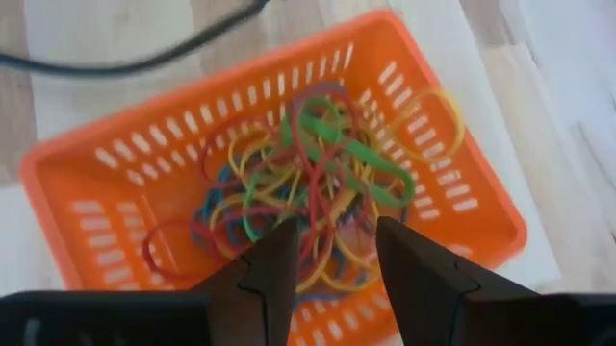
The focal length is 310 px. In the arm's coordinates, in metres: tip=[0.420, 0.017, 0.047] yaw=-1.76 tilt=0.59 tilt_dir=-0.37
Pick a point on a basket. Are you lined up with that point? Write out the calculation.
Basket: pixel (112, 182)
Going straight down, the gripper lands at: (324, 231)
Gap right in the picture ≈ -0.094 m
Gap up in the picture ≈ 0.021 m
Picture right, in the arm's axes = (cos(yaw), sin(yaw)) = (cos(-1.76), sin(-1.76)) = (-0.188, -0.982)
Picture up, in the arm's axes = (-sin(yaw), cos(yaw)) = (0.982, -0.188)
Move = gap right · picture right + gap up · picture up = -0.094 · (-0.188, -0.982) + 0.021 · (0.982, -0.188) = (0.038, 0.088) m
New position = tip + move = (0.420, 0.017) + (0.038, 0.088) = (0.458, 0.105) m
Distance to move = √(0.038² + 0.088²) = 0.096 m
Lined up (within 0.02 m)? 0.096 ≥ 0.02, so no
